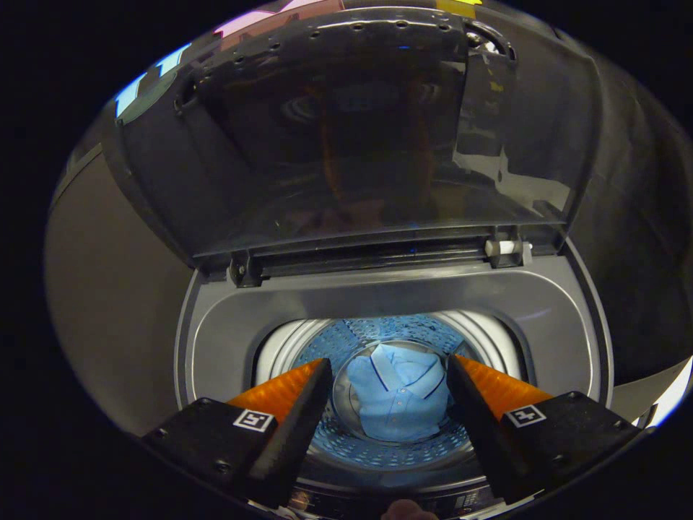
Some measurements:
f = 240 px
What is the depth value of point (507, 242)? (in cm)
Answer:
15.0 centimetres
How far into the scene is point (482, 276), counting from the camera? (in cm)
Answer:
16.1 centimetres
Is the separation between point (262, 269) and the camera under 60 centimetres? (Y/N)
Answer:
Y
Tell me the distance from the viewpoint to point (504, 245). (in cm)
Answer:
14.9 centimetres
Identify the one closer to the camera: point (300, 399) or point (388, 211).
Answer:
point (300, 399)
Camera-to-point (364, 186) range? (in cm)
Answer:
15.0 centimetres
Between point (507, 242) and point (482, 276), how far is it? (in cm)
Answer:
3.7 centimetres
